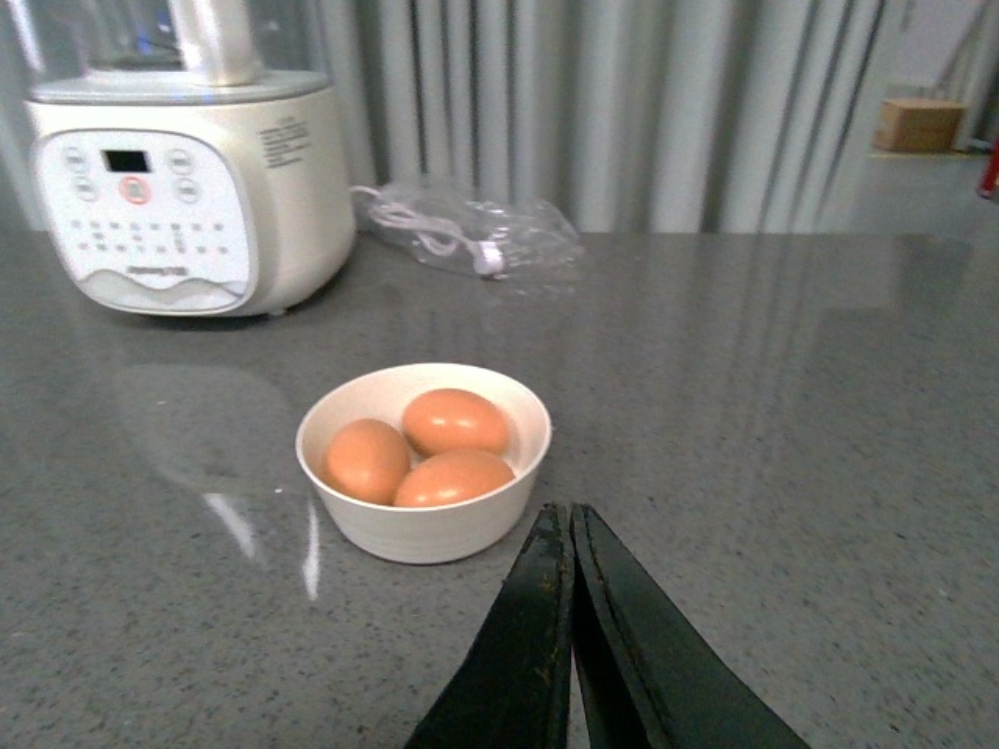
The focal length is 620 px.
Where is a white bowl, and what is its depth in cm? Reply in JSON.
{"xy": [400, 534], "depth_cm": 26.1}
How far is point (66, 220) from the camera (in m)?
0.437
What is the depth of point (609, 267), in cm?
61.5
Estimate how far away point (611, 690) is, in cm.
7.4
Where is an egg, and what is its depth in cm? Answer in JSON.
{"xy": [453, 476], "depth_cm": 26.8}
